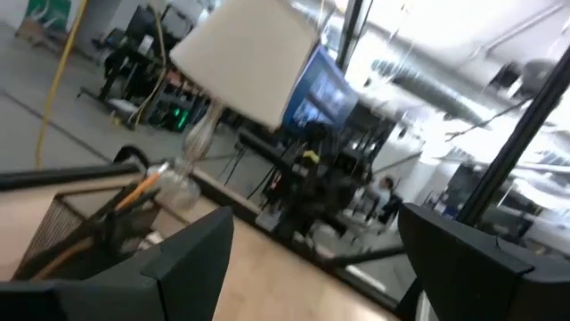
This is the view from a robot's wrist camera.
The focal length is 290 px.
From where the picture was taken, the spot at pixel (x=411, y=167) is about 4.4 meters away.
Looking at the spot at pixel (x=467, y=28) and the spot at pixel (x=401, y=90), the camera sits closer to the spot at pixel (x=467, y=28).
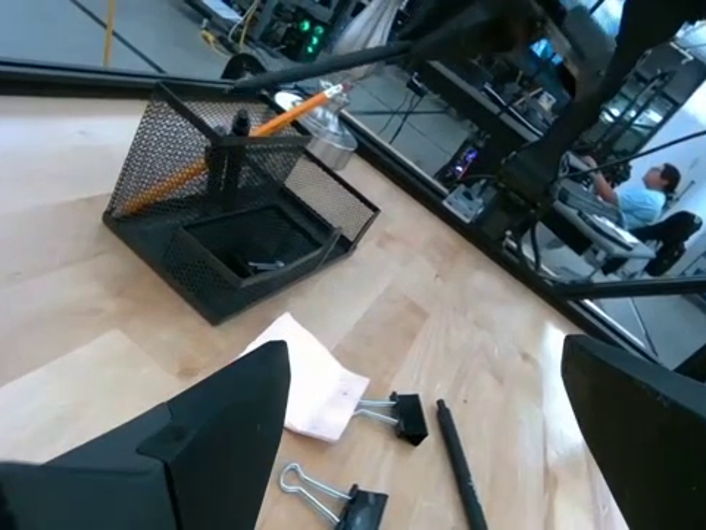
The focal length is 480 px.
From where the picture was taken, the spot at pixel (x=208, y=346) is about 0.3 meters away.
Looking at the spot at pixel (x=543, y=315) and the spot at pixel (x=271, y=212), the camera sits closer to the spot at pixel (x=271, y=212).
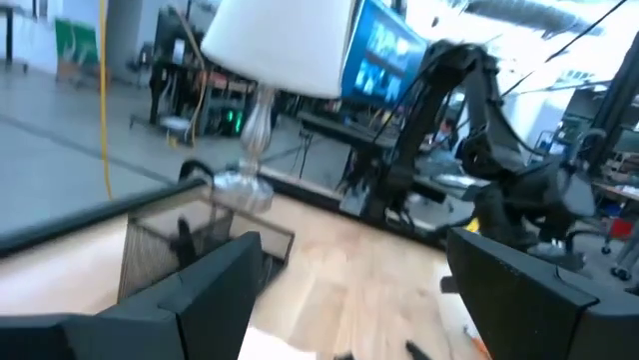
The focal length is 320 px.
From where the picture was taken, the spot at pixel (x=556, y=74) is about 4.0 meters away.
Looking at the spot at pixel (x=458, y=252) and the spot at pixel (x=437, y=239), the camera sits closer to the spot at pixel (x=458, y=252).
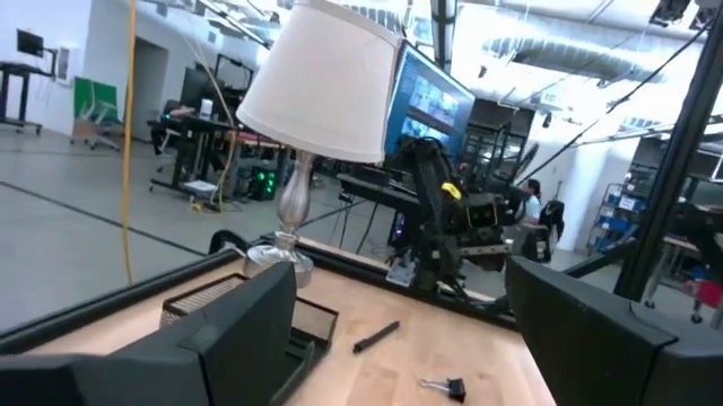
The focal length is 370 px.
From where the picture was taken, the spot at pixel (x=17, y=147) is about 4.1 meters away.
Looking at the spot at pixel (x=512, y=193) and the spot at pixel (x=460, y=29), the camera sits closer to the spot at pixel (x=512, y=193).
